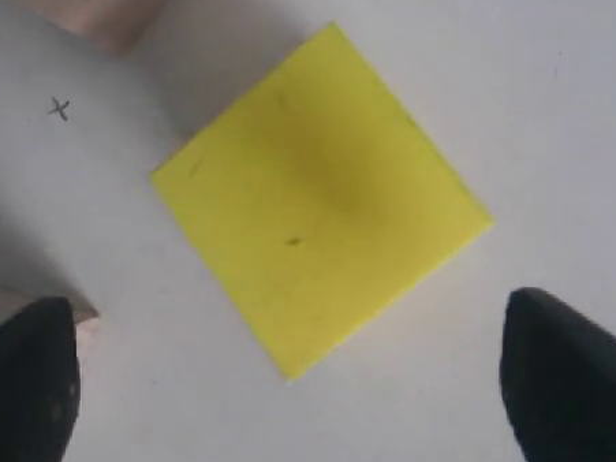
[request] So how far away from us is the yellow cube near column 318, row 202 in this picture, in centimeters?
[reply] Close to 15.9 centimeters.
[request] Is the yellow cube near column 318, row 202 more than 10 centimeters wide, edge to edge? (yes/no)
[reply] No
